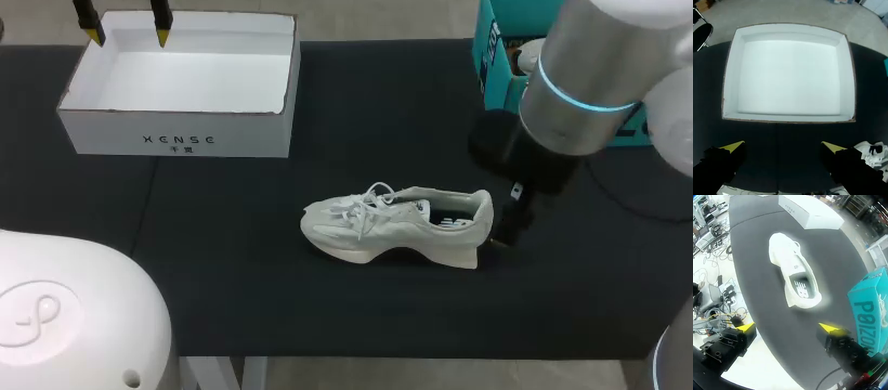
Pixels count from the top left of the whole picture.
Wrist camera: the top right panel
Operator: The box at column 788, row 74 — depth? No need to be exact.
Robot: 0.35 metres
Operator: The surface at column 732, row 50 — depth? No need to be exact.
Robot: 0.26 metres
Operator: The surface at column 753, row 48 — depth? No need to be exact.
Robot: 0.35 metres
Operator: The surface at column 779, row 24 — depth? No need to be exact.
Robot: 0.27 metres
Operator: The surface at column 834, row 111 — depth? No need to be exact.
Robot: 0.35 metres
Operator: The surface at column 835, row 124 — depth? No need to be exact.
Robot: 0.35 metres
